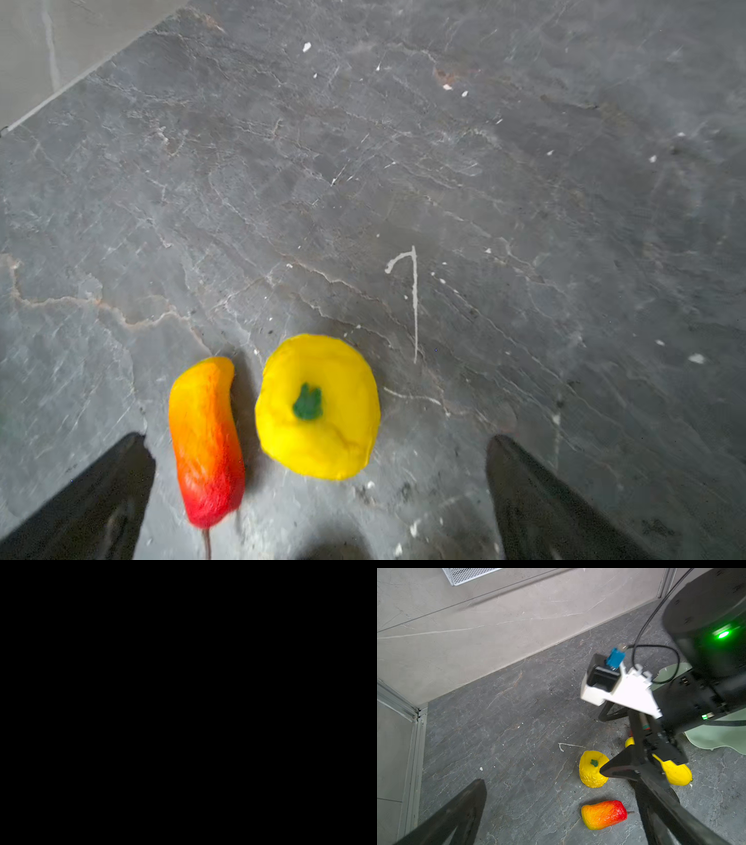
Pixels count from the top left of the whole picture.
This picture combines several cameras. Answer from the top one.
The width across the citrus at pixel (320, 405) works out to 59 millimeters.
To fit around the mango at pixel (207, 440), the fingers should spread 35 millimeters.
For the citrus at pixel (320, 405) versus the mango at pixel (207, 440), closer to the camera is the citrus.
